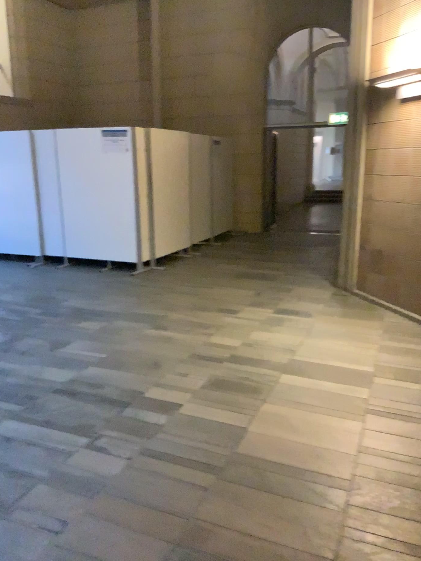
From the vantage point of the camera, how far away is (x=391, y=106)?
465 cm

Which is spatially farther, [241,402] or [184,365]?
[184,365]

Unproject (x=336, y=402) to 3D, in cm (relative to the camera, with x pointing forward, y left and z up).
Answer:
(305, -79, -76)

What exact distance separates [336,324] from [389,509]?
242cm

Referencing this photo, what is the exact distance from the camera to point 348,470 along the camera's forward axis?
7.85 feet

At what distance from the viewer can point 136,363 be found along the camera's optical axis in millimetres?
3633

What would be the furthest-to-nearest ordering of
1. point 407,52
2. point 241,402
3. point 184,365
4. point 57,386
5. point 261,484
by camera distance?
point 407,52 → point 184,365 → point 57,386 → point 241,402 → point 261,484

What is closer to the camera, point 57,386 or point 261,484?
point 261,484

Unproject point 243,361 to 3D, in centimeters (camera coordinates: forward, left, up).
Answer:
(368, -25, -61)

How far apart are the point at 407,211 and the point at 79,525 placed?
12.5 ft

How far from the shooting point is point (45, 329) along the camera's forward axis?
441 cm

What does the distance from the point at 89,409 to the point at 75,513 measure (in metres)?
0.91

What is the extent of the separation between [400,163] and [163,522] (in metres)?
3.84

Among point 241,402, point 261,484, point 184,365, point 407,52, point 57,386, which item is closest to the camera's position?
point 261,484

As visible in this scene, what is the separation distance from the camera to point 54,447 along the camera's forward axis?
8.44 feet

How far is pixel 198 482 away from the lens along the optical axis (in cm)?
231

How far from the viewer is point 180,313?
4772mm

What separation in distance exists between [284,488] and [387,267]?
127 inches

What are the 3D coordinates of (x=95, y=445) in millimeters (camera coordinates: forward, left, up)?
(2594, 608, -874)

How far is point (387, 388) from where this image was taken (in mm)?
3225

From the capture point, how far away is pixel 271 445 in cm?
260

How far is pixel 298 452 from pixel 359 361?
4.35ft

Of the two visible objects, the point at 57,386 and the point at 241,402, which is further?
the point at 57,386
